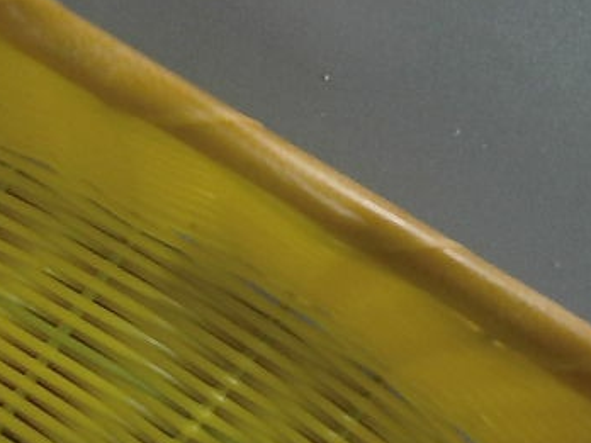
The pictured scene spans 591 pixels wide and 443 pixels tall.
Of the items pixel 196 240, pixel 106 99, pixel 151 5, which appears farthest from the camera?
pixel 151 5

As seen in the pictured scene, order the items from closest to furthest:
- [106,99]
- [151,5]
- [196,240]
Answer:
[106,99], [196,240], [151,5]

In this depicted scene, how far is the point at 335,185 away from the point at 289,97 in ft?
0.256

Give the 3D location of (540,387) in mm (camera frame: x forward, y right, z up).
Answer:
(154, 49, -33)

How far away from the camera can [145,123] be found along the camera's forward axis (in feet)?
0.495

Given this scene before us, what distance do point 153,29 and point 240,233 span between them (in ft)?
0.250

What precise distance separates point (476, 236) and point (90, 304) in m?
0.104

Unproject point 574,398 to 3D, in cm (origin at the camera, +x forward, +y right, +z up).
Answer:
(14.9, 5.4, -3.4)

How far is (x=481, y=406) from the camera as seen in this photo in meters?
0.180

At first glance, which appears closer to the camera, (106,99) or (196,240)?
(106,99)

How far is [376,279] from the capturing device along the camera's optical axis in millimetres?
155

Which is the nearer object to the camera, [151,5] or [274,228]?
[274,228]

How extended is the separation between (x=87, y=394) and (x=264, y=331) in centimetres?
4.8

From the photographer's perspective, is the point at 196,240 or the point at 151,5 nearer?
the point at 196,240

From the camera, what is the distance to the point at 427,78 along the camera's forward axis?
0.708 feet

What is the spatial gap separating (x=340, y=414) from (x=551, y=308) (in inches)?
2.93

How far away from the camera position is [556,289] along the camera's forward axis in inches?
8.24

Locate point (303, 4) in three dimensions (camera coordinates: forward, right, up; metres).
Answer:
(0.219, 0.002, 0.060)

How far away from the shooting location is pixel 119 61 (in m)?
0.147

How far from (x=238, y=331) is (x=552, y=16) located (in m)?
0.120

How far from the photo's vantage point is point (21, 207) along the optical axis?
207 millimetres

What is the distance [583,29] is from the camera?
215 millimetres

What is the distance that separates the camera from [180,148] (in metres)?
0.152
